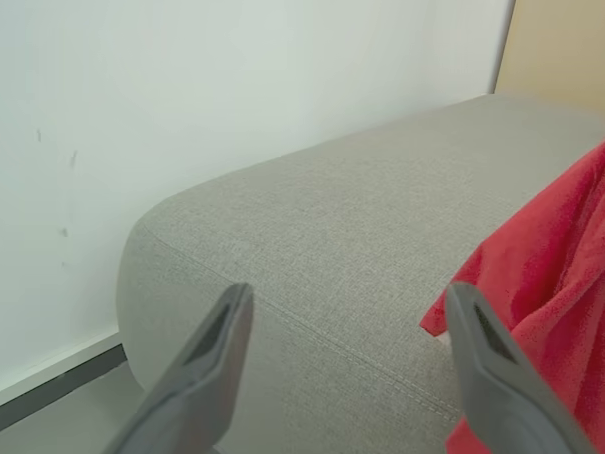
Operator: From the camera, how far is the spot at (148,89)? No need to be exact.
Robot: The camera is 69 centimetres from the spot at (148,89).
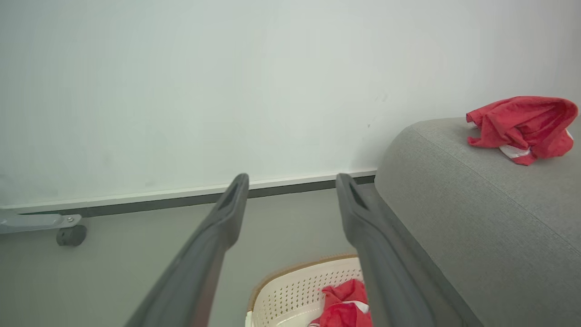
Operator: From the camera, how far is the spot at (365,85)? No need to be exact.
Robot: The camera is 63 centimetres from the spot at (365,85).
